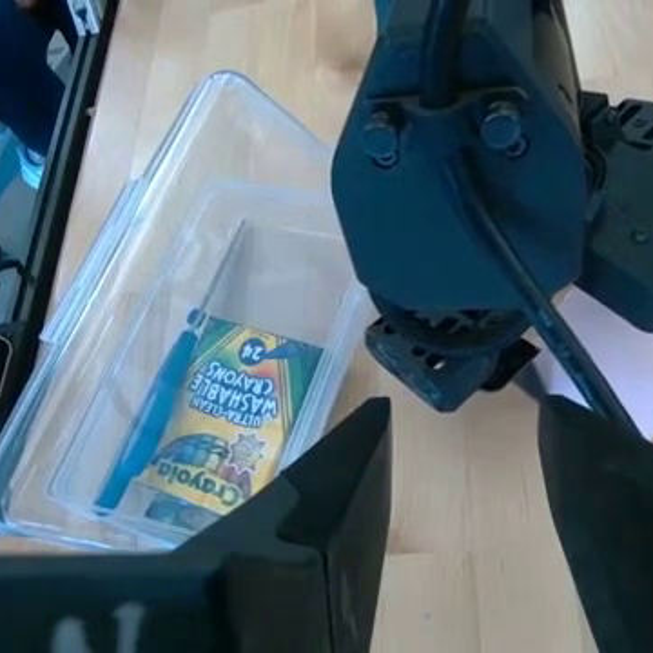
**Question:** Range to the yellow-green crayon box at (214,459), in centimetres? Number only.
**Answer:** 31

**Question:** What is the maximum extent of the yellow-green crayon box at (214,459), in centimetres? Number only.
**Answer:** 11

